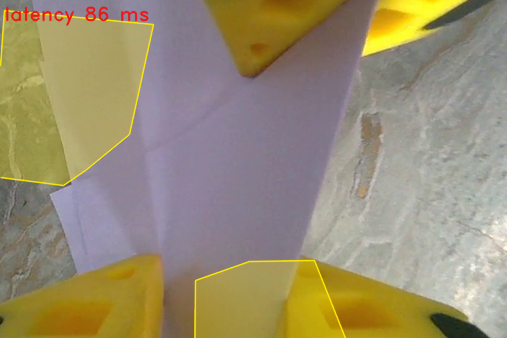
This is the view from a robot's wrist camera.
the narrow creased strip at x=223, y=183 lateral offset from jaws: 0.2 centimeters right
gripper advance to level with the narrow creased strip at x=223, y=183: 1.1 centimeters
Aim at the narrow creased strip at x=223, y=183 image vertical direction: Up
